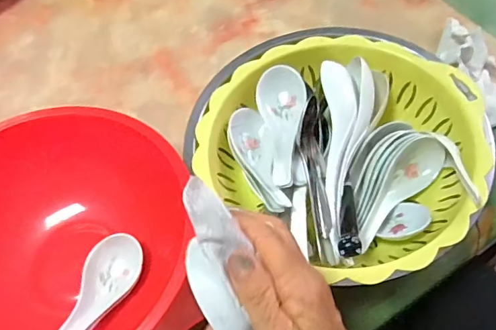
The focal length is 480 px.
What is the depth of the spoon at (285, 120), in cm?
43.6
